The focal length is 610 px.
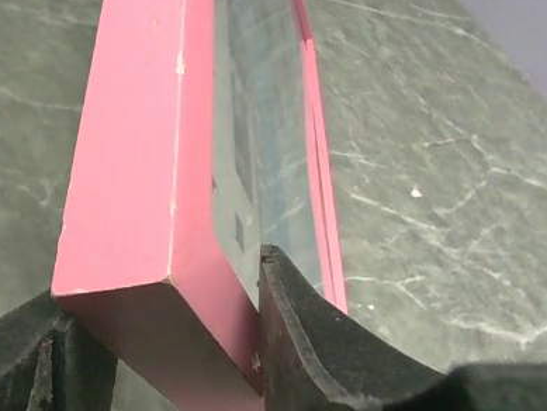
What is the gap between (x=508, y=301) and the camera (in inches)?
20.75

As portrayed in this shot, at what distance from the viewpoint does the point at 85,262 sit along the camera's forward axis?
9.5cm

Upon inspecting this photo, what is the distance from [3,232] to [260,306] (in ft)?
1.02

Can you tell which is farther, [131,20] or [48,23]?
[48,23]

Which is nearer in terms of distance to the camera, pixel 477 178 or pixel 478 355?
pixel 478 355

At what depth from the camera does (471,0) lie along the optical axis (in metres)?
0.79

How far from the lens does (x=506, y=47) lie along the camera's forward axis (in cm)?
76.3

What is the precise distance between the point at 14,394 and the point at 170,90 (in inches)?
2.38

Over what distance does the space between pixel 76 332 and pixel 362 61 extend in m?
0.58

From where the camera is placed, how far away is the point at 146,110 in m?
0.11

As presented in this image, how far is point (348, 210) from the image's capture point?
20.20 inches

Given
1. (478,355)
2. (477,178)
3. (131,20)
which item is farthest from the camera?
(477,178)

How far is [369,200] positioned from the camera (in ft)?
1.74

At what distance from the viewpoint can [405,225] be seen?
529mm

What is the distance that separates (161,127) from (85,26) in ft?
1.50

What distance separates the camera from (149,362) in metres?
0.11

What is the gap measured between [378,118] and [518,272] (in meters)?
0.18

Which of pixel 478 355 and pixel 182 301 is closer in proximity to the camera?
pixel 182 301

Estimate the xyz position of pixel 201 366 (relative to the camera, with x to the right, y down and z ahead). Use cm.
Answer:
(-1.4, 3.0, 11.6)

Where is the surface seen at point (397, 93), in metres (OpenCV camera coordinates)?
(0.124, -0.114, 0.631)

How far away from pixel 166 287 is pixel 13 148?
0.37m

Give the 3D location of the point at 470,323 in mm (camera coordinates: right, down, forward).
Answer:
(152, 91, 497)

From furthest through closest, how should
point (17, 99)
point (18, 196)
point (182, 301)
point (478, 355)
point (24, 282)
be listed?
point (478, 355) > point (17, 99) > point (18, 196) > point (24, 282) > point (182, 301)
